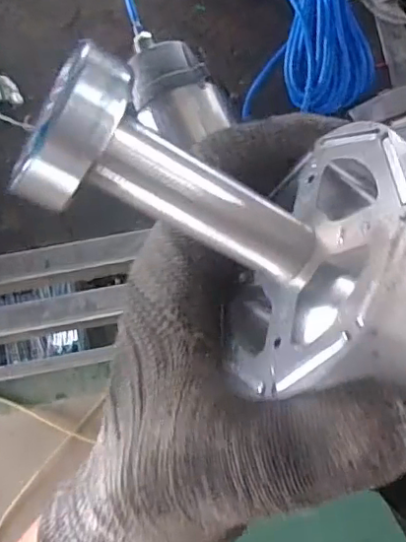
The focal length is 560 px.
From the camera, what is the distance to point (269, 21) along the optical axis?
29.92 inches

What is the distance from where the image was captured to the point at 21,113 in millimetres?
775

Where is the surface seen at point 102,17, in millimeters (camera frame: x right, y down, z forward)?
(-134, -347, 807)

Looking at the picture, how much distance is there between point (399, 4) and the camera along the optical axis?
0.755 m

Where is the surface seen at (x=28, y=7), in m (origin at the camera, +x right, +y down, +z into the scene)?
(-0.238, -0.363, 0.825)

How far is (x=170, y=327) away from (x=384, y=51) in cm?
70.7

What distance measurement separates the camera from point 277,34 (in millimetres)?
758

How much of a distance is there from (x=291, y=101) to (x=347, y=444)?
2.176ft

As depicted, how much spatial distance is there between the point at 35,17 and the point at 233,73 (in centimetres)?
28.3

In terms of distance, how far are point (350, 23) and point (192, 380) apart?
678mm

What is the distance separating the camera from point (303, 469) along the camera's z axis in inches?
4.62

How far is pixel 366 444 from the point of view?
0.114m

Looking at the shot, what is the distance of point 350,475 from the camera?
0.116 metres

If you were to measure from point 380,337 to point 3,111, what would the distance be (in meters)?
0.762

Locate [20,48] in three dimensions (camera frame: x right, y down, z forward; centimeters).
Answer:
(-24.4, -30.0, 80.8)

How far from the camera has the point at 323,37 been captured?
0.692m

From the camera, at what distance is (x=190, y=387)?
14.8cm
